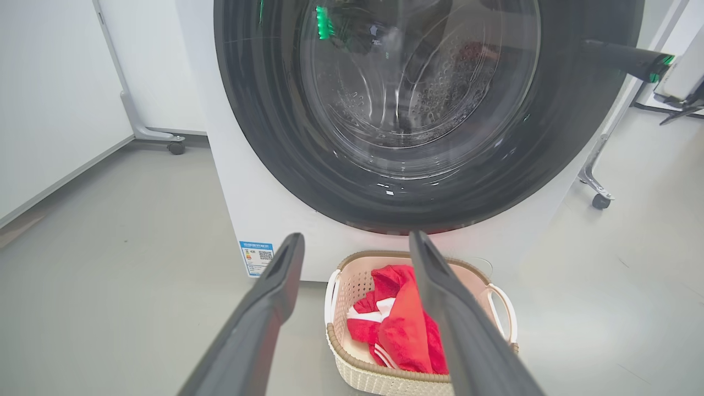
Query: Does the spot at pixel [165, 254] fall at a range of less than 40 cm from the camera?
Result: No.
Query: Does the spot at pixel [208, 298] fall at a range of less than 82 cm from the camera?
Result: Yes.
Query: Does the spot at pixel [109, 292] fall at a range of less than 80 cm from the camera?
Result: Yes.
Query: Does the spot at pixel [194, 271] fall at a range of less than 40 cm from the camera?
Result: No.
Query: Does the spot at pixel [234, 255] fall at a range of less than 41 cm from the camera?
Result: No.
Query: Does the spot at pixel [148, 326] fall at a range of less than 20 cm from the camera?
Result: No.
